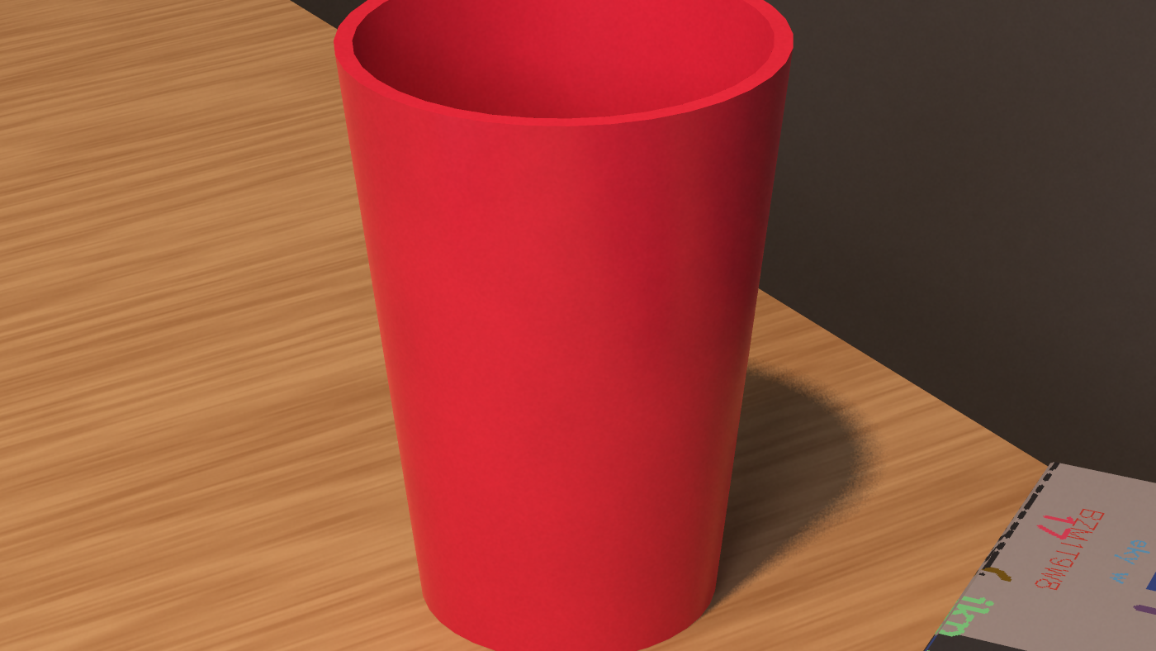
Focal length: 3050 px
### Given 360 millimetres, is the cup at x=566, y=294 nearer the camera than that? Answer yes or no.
No

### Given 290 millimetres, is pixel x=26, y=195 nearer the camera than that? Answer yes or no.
No

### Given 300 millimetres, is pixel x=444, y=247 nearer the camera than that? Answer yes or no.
No

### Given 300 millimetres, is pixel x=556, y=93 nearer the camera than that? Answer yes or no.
No

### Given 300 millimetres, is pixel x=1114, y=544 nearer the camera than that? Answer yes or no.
No

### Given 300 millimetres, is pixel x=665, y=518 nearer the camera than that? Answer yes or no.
No

